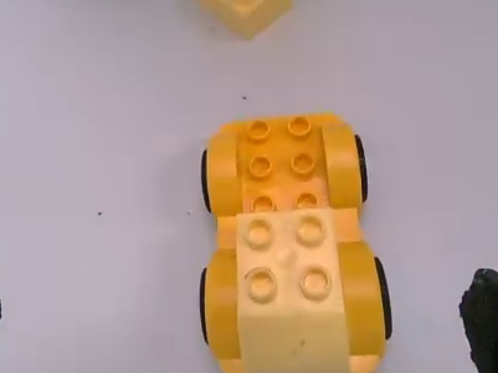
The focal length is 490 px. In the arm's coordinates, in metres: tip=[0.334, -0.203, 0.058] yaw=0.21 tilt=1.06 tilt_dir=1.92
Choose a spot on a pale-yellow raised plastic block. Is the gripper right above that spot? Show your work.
Pale-yellow raised plastic block: pixel (293, 328)
Going straight down, the gripper lands at: (275, 344)
Error right in the image ~ 0.006 m
Error up in the image ~ 0.004 m
Image right, in the arm's axes = (cos(yaw), sin(yaw)) = (cos(0.21), sin(0.21)) = (0.978, 0.208)
Image up, in the arm's axes = (-sin(yaw), cos(yaw)) = (-0.208, 0.978)
Move = error right * image right + error up * image up = 0.006 * (0.978, 0.208) + 0.004 * (-0.208, 0.978) = (0.005, 0.005) m
Target = tip + move = (0.334, -0.203) + (0.005, 0.005) = (0.339, -0.198) m
Distance to move = sqrt(0.005**2 + 0.005**2) = 0.007 m
Lined up (within 0.02 m)? 0.007 < 0.02, so yes
